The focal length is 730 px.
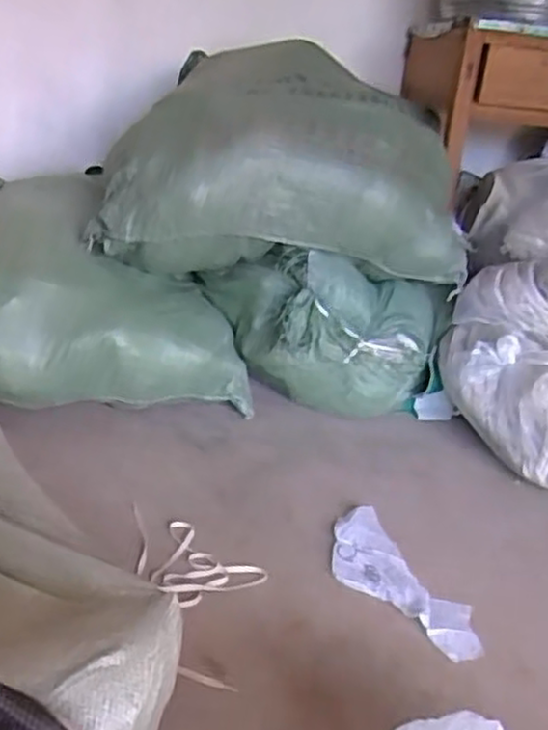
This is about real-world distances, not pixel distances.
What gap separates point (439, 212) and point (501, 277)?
0.219 m

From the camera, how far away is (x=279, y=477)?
128.7 centimetres

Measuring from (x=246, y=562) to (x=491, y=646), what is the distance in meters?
0.337

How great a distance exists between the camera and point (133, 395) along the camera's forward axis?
134.9 centimetres

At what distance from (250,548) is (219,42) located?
1.466 m

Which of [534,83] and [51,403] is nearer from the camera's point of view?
[51,403]

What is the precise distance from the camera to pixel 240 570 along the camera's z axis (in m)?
1.035

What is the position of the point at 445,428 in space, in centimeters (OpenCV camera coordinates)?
(35.5, 13.1, 154.0)

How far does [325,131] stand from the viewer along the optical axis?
4.622 ft

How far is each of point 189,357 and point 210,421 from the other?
14.9 cm

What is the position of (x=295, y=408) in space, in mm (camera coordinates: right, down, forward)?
(45, 91, 1551)

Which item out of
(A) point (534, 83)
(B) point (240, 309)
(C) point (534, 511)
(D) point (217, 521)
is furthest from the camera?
(A) point (534, 83)

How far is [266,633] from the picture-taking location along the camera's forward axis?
0.950 m

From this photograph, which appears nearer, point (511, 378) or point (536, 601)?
point (536, 601)

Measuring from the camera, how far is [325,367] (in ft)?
4.828

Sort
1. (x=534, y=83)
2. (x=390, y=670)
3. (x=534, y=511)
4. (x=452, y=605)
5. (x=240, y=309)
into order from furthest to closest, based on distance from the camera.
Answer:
1. (x=534, y=83)
2. (x=240, y=309)
3. (x=534, y=511)
4. (x=452, y=605)
5. (x=390, y=670)

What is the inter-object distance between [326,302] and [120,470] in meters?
0.508

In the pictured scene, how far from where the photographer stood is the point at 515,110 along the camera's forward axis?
171.2cm

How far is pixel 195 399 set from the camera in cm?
142.0

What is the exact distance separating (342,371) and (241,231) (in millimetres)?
345

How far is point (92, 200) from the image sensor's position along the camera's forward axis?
5.713ft

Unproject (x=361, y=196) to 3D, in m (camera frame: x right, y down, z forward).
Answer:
(0.164, -0.319, 1.366)

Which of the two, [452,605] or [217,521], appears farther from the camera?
[217,521]
